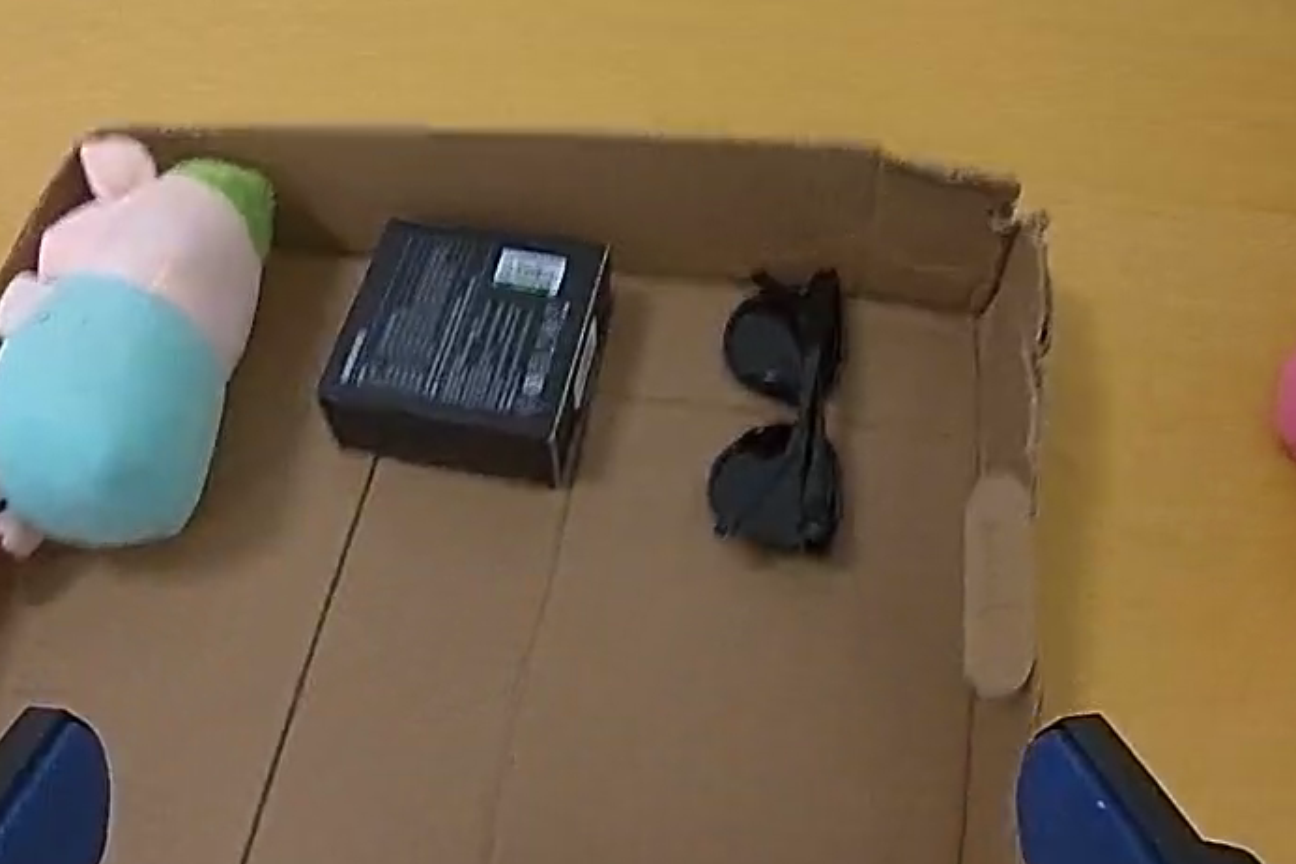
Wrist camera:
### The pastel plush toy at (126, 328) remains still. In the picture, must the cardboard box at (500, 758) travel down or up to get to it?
up

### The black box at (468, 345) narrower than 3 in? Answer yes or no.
no

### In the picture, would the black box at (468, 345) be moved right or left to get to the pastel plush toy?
left

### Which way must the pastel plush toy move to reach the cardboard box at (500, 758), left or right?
right

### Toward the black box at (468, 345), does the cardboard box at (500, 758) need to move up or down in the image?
up

